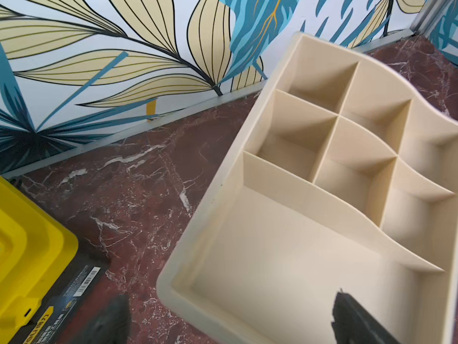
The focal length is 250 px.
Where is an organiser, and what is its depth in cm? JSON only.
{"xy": [280, 249], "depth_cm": 17.9}
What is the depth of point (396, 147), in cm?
18.7
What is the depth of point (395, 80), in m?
0.19
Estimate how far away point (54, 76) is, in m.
0.39
